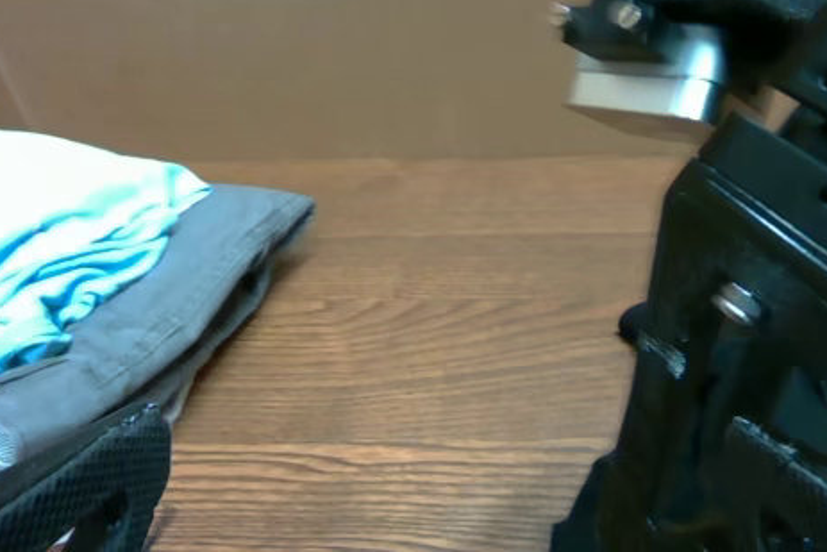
How far off are the gripper fingertips from the grey garment at x=154, y=331 in centimetres?
Answer: 24.2cm
State the distance between the gripper fingertips and the light blue garment at x=24, y=224. Measure in centimetres.
Answer: 31.3cm
